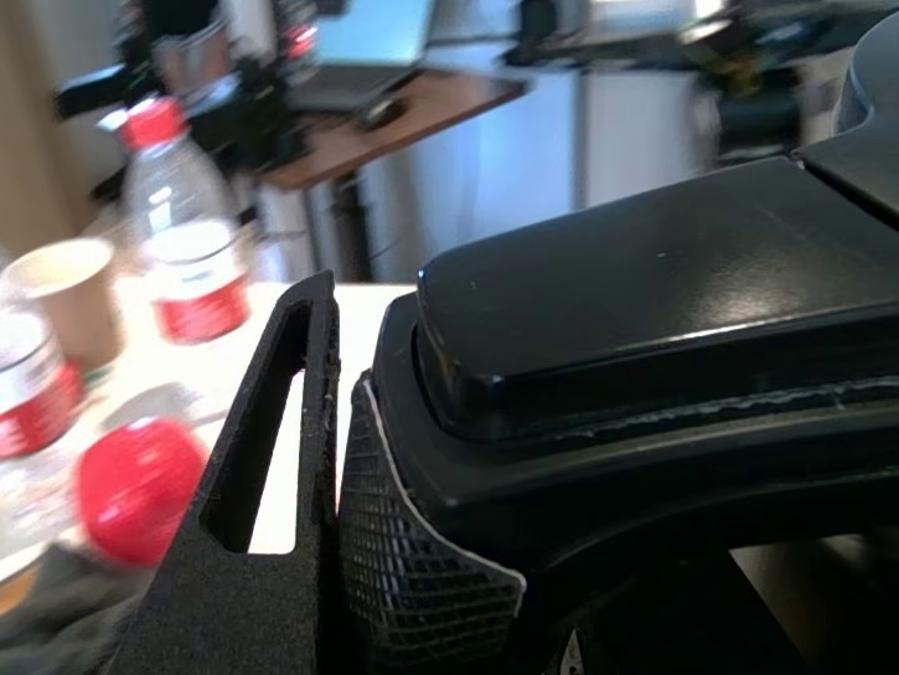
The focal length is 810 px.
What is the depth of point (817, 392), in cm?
6.3
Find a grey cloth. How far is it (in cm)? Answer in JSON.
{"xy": [16, 664], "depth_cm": 35.7}
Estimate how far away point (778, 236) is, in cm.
7.3
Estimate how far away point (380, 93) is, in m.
1.314
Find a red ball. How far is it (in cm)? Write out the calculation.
Location: (137, 475)
Edge pixels: (101, 551), (165, 419)
Apparent size = sqrt((165 - 101)^2 + (551 - 419)^2) = 147 px
Real size: about 7.7 cm
Distance = focal length * real size / apparent size = 810 * 7.7 / 147 = 42.4 cm
